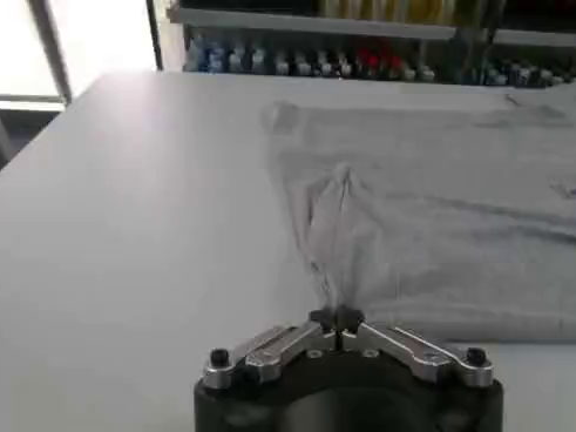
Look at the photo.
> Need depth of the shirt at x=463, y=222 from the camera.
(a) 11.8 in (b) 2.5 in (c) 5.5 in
a
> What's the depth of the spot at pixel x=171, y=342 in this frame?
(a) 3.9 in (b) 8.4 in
b
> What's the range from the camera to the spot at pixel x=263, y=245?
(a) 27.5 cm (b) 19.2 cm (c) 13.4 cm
a
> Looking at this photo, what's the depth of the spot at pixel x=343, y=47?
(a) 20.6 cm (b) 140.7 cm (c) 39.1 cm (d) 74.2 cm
b
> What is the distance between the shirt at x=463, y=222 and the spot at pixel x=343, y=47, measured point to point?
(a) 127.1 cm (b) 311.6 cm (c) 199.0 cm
a
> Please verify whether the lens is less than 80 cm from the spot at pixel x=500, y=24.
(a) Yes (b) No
b
